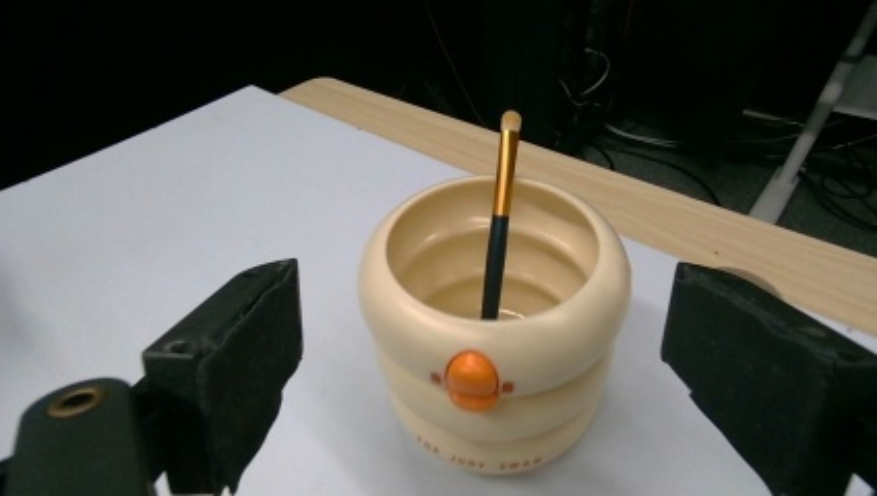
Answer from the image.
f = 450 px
In reality, the ribbed pot seen at (493, 342) is 10.5 centimeters wide.
The real-world distance between the ribbed pot seen at (493, 342) and the small orange knob seen at (472, 373) is approximately 1.1 centimeters.
